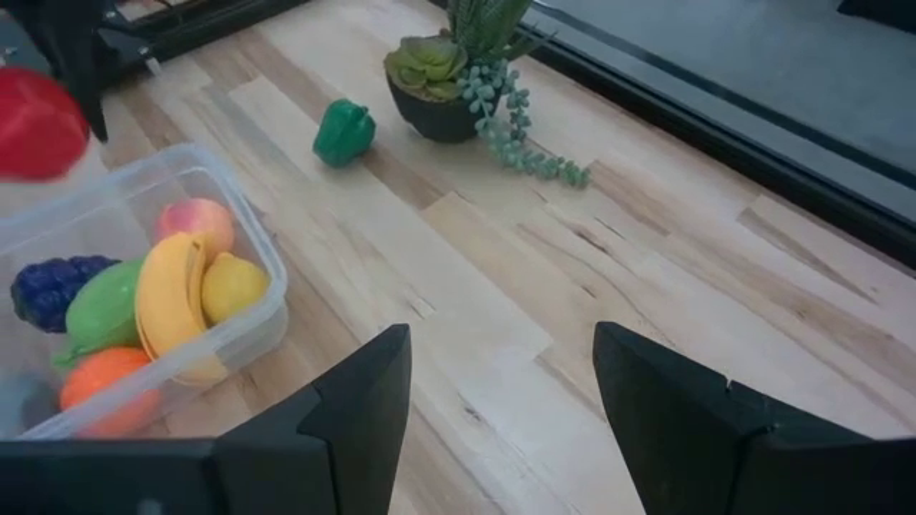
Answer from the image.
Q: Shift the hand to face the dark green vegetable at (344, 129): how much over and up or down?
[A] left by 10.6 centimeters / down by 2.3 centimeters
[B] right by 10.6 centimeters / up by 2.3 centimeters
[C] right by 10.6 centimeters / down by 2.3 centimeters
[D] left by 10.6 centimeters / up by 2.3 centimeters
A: D
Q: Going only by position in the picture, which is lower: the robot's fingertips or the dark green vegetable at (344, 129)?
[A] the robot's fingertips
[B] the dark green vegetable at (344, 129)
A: A
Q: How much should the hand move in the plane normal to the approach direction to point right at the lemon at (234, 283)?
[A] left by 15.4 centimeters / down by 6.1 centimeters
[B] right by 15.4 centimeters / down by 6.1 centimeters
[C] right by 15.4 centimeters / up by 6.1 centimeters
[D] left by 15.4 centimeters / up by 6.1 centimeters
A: A
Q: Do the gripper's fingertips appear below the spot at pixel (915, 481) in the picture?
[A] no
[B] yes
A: A
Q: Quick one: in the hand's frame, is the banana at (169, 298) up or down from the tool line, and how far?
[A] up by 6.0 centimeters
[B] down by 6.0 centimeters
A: B
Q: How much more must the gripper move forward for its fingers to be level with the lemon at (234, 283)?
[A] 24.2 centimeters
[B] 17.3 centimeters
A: B
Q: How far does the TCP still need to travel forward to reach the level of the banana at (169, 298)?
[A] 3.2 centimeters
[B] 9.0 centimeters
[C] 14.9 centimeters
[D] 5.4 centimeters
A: C
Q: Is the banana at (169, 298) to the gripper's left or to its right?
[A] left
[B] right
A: A
